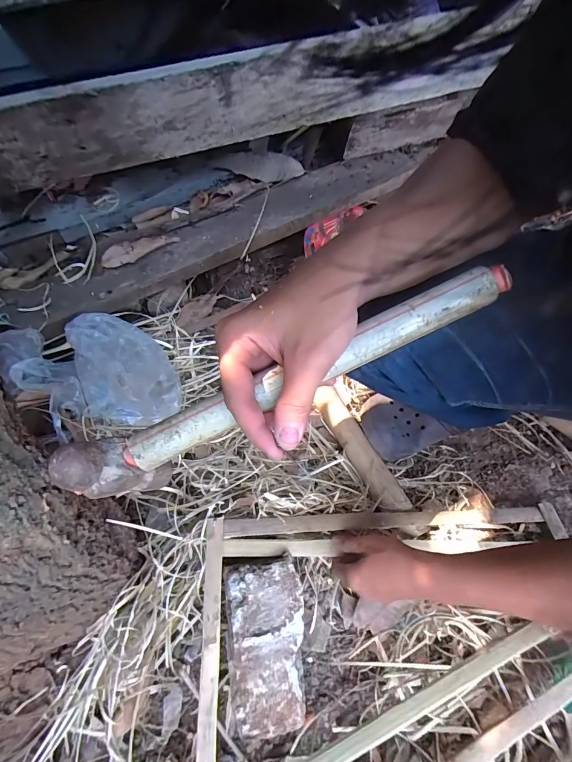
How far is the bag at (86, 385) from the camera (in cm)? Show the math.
Edges: (1, 376), (178, 376)
True span ≈ 29.4 cm
Span in pixels = 178 - 1 = 177 px
Focal length ≈ 370 px
Depth = focal length * true span / span in pixels = 370 * 29.4 / 177 = 61.5 cm
